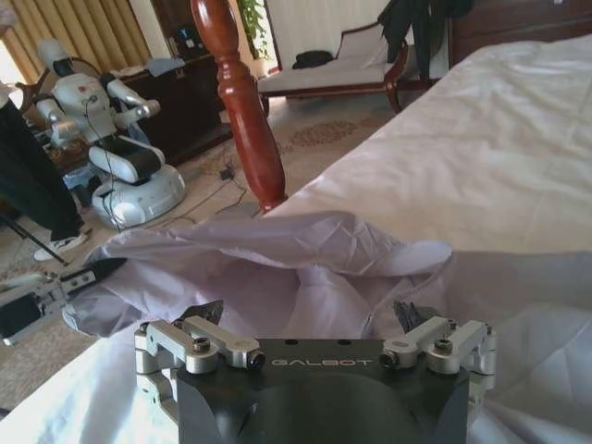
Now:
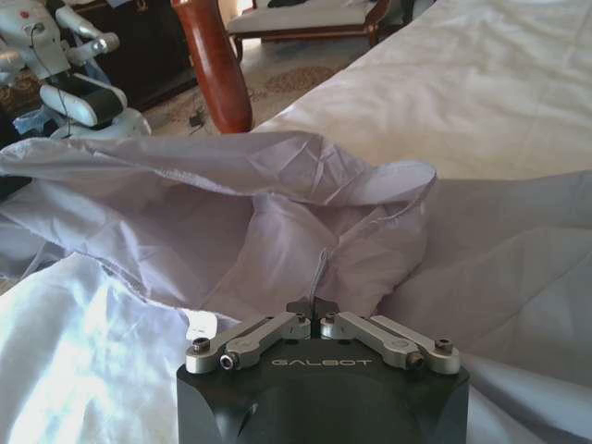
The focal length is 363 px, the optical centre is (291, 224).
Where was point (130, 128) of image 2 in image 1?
[166, 183]
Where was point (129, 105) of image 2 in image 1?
[166, 162]
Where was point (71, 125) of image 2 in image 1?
[114, 181]
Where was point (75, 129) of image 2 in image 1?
[117, 184]
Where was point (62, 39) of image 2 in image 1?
[111, 106]
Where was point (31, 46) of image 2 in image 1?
[86, 115]
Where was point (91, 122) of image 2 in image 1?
[132, 179]
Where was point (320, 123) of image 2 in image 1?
[348, 194]
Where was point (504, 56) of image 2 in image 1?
[513, 130]
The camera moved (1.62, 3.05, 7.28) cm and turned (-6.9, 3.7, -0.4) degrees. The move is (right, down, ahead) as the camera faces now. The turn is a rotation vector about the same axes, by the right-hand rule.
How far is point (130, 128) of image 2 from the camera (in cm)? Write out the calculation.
Same point in image 1: (166, 183)
Lens distortion: small
Corrected for the turn = (166, 183) rotated by (6.9, -3.7, 0.4) degrees = (137, 135)
Shift in x = 137 - 130 = 7 px, too small to triangulate
Depth ~ 220.1 cm
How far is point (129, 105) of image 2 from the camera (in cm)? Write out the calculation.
Same point in image 1: (166, 162)
Lens distortion: small
Corrected for the turn = (166, 162) rotated by (6.9, -3.7, 0.4) degrees = (136, 113)
Shift in y = 113 - 105 = 8 px, too small to triangulate
Depth ~ 297.5 cm
